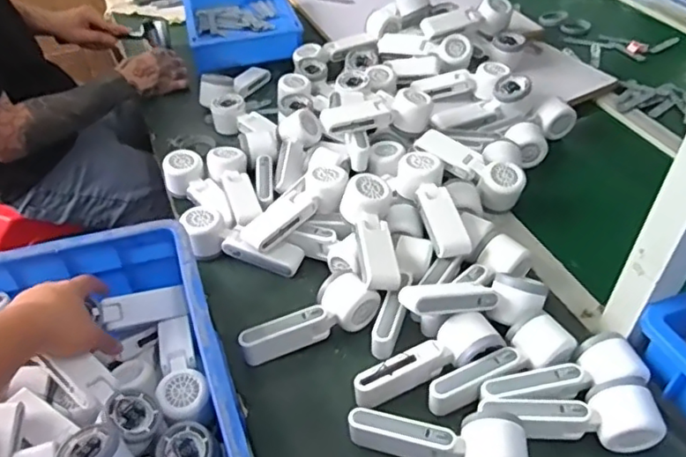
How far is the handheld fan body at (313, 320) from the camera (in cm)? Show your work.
Edges: (238, 345), (378, 293)
True size ≈ 17.5 cm
Size in pixels = sqrt((378 - 238)^2 + (345 - 293)^2) = 149 px
Focal length ≈ 580 px
Distance from the camera = focal length * true size / size in pixels = 580 * 17.5 / 149 = 68.1 cm
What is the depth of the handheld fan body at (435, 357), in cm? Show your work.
Edges: (354, 395), (493, 326)
True size ≈ 16.9 cm
Size in pixels = sqrt((493 - 354)^2 + (395 - 326)^2) = 155 px
Distance from the camera = focal length * true size / size in pixels = 580 * 16.9 / 155 = 63.2 cm
